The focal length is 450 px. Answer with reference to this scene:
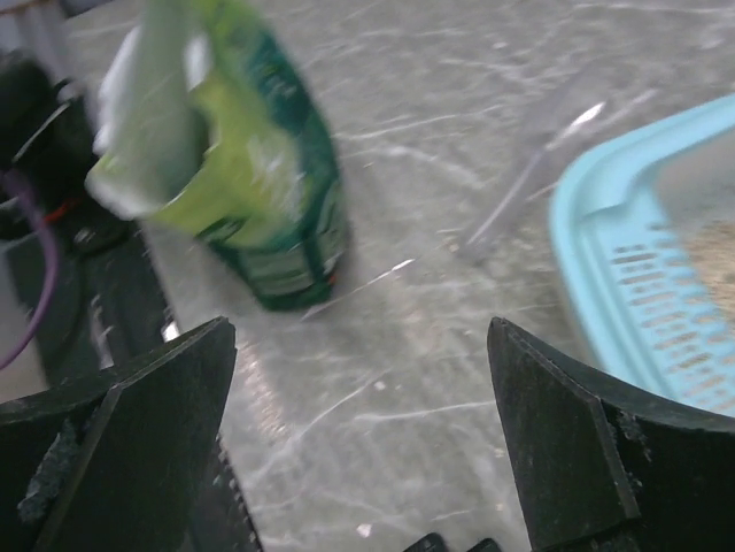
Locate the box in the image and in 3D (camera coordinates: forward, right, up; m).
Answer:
[626,242], at (0.296, 0.165, 0.021)

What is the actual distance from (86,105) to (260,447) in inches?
17.05

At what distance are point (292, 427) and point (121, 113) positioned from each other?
0.257 metres

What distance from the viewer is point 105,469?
81 mm

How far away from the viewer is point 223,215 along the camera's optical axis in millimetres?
227

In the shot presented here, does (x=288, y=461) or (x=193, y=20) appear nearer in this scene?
(x=193, y=20)

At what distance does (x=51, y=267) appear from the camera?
1.388ft

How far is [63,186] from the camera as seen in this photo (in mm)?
435

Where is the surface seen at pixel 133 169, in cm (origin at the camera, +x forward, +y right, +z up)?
(22.3, -12.1, 5.2)

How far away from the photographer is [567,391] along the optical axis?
0.293ft

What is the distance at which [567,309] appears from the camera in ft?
1.189

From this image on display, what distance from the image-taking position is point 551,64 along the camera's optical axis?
0.494 m

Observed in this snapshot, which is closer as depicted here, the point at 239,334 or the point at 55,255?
the point at 239,334

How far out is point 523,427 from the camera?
116 millimetres

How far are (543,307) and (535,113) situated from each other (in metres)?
0.213

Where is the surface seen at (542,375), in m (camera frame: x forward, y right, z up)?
(0.103, 0.038, -0.023)

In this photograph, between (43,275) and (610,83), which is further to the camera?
(610,83)

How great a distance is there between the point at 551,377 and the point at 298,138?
269mm
